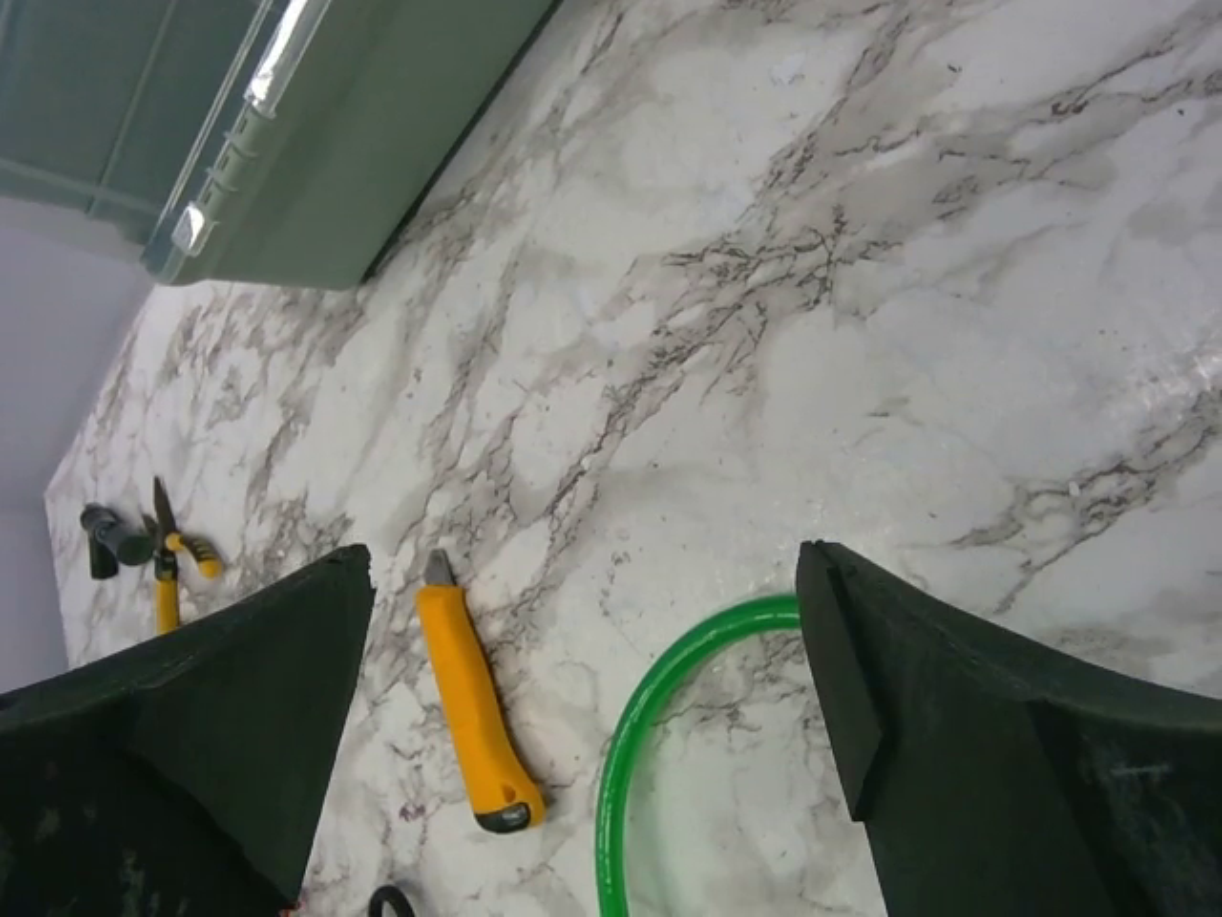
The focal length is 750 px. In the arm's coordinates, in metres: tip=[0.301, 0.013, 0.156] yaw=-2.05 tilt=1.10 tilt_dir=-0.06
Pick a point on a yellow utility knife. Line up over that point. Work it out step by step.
Yellow utility knife: at (506, 801)
Spot straight below the gripper: (864, 542)
Gap right in the picture ≈ -0.161 m
Gap up in the picture ≈ -0.114 m
Picture right, in the arm's axes = (cos(yaw), sin(yaw)) = (cos(-2.05), sin(-2.05)) = (-0.461, -0.887)
Picture up, in the arm's axes = (-sin(yaw), cos(yaw)) = (0.887, -0.461)
Move = gap right × picture right + gap up × picture up = -0.161 × (-0.461, -0.887) + (-0.114) × (0.887, -0.461) = (-0.027, 0.195) m
Target = tip + move = (0.301, 0.013) + (-0.027, 0.195) = (0.274, 0.208) m
Length of the move = √((-0.027)² + 0.195²) = 0.197 m
Lined up before moving (within 0.02 m)? 0.197 ≥ 0.02, so no
